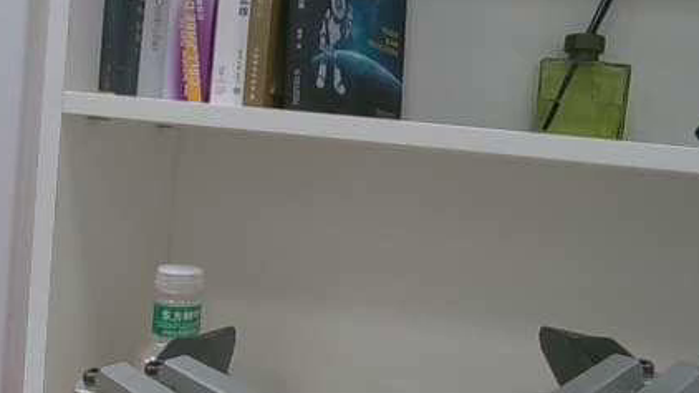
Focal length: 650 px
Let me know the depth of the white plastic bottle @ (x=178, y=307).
I'd estimate 0.537 m.
